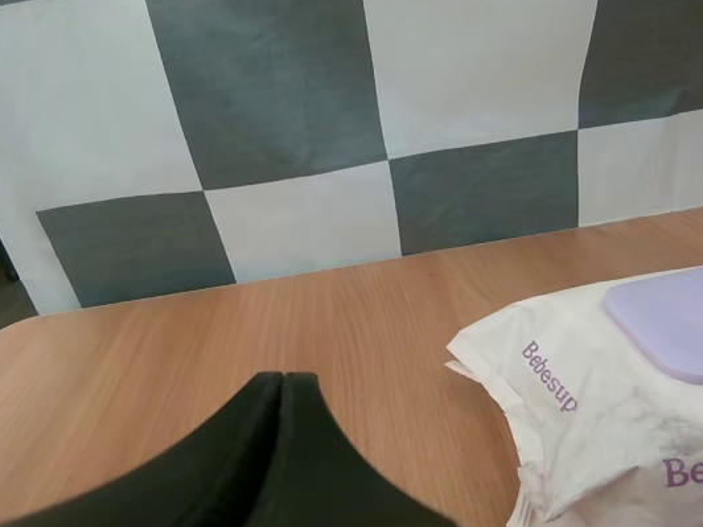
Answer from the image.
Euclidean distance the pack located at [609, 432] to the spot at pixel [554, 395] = 3.3 centimetres
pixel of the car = no car in view
